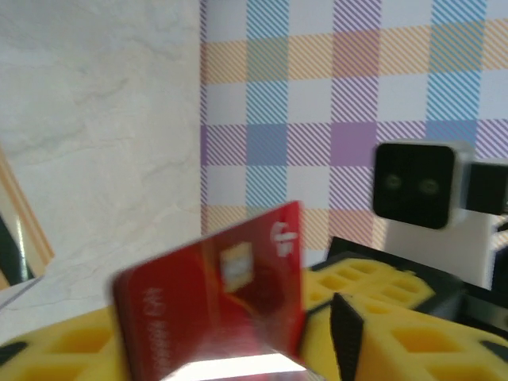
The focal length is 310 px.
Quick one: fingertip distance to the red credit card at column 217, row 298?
2.6 cm

